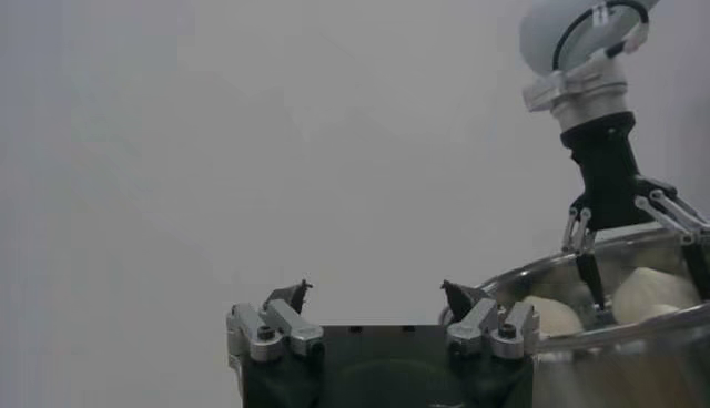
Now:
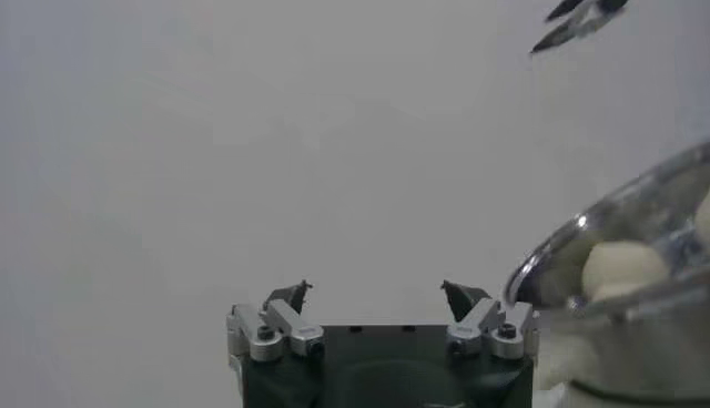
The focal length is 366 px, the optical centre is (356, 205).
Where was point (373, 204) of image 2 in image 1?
[343, 206]
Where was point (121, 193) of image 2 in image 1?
[99, 125]
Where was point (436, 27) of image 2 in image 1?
[447, 59]
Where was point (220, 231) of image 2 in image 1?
[189, 190]
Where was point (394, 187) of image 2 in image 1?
[367, 196]
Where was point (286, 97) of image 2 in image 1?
[290, 81]
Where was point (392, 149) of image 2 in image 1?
[375, 159]
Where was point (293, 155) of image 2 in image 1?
[281, 138]
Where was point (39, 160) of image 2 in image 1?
[20, 67]
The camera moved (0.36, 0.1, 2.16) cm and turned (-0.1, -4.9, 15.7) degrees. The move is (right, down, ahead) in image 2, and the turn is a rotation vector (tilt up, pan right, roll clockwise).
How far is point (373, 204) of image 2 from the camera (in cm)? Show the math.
In image 1: (343, 206)
Lens distortion: small
With the camera's turn undone = (343, 206) rotated by (0.1, 4.9, -15.7) degrees = (375, 205)
Shift in x = 375 - 373 = 2 px, too small to triangulate
Depth by eye ≈ 62.7 cm
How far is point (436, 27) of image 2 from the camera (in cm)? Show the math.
In image 1: (447, 59)
Lens distortion: small
With the camera's turn undone = (447, 59) rotated by (0.1, 4.9, -15.7) degrees = (436, 31)
Shift in y = 31 - 27 = 4 px, too small to triangulate
Depth by eye ≈ 69.0 cm
